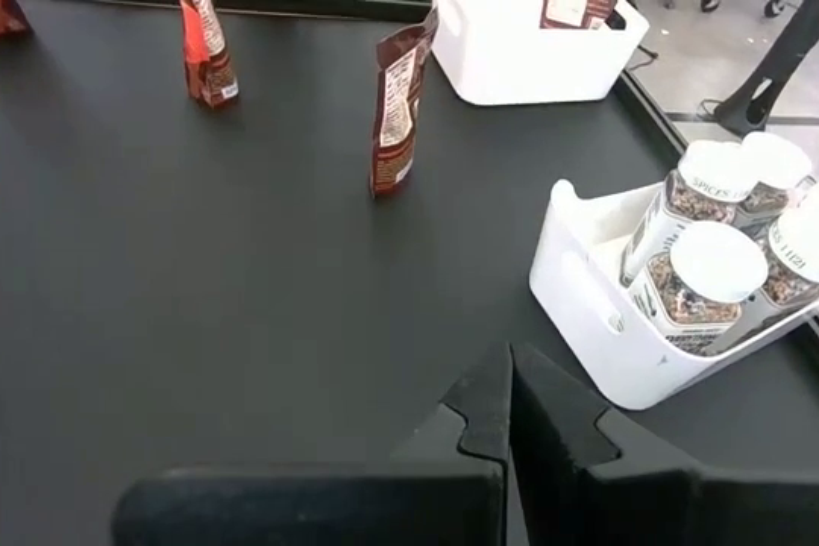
Query: How far is it from the white lid at (721,266) over to the white bin at (514,62)? [mm] Just the number.
Result: 303
Query: The white lid at (721,266) width? [mm] Just the number.
Result: 44
Query: distance camera the white lid at (721,266)
[mm] Just the number.
Result: 243
Query: For this image, determine the depth of the white bin at (514,62). [mm] Just the number.
Result: 461
